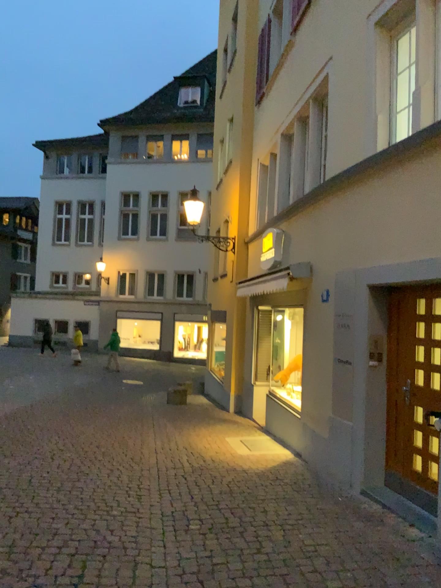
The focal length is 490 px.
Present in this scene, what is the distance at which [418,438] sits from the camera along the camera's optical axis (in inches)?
174

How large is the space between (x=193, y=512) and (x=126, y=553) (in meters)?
0.89

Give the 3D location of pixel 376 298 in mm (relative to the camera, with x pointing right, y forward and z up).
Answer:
(1601, 4973, -112)

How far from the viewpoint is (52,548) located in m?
3.19

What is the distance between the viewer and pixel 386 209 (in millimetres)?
4574

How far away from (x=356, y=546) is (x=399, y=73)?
163 inches

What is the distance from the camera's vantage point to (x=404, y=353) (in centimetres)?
464

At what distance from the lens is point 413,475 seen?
4449mm

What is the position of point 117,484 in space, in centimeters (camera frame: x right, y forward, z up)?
(-97, 460, -186)

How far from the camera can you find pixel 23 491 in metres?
4.15

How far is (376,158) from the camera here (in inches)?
184

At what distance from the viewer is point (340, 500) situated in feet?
14.5

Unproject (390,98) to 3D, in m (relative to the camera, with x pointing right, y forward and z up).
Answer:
(1.67, 4.76, 1.84)

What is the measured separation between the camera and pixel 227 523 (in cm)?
382
